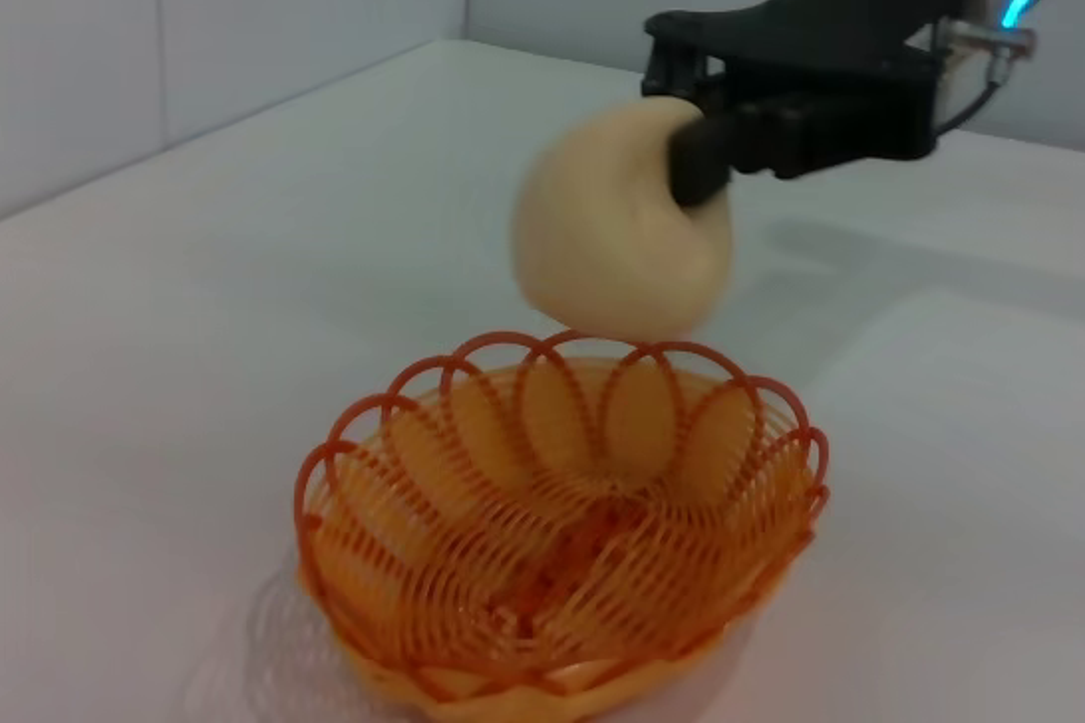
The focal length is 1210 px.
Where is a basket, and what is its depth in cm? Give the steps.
Pixel: (561, 533)
Edges: (295, 527), (815, 527)
Apparent size = 815 - 295 = 520 px
Real size ≈ 14.2 cm
Distance = focal length × real size / apparent size = 1210 × 14.2 / 520 = 33.0 cm
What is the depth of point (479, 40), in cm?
99.8
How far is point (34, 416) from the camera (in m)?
0.422
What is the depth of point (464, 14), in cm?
99.3
